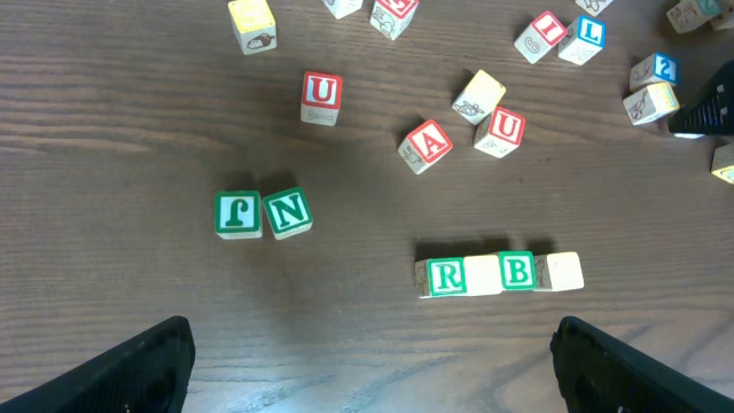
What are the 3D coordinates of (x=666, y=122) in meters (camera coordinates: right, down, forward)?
(0.323, -0.092, 0.401)

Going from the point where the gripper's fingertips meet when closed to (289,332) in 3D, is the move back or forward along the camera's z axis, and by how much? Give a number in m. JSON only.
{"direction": "forward", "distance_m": 0.184}

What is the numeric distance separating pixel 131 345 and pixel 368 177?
0.830 feet

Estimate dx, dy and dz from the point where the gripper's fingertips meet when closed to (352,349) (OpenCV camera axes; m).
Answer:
(-0.012, 0.075, 0.190)

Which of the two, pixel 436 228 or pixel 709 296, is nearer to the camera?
pixel 436 228

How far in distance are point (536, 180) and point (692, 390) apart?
1.030 feet

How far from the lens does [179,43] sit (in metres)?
0.31

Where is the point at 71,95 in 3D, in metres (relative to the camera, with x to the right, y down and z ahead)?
(-0.231, -0.086, 0.285)

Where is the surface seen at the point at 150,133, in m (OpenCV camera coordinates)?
(-0.172, -0.058, 0.290)

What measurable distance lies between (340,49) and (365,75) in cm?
3.3

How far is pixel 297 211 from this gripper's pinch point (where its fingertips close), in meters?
0.18

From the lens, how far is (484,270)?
0.948 ft

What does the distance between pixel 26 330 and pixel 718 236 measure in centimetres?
60.5

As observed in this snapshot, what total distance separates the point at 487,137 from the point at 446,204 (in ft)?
0.22

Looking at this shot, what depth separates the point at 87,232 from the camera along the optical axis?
26.6 centimetres

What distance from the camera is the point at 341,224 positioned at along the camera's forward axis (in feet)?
1.00

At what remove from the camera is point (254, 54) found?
0.32 meters

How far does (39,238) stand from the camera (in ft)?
0.85

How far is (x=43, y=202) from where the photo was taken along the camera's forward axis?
10.43 inches

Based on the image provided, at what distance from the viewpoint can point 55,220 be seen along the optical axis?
0.866 feet

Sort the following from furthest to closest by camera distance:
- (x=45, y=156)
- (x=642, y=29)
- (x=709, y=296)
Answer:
(x=642, y=29)
(x=709, y=296)
(x=45, y=156)

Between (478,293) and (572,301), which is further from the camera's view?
(572,301)

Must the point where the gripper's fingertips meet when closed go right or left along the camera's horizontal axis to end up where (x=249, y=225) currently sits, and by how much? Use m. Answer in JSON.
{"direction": "left", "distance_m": 0.083}

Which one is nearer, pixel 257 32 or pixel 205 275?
pixel 205 275

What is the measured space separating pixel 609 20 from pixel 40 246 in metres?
0.58

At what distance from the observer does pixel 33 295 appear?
252 millimetres

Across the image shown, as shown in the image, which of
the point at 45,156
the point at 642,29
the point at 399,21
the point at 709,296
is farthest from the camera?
the point at 642,29
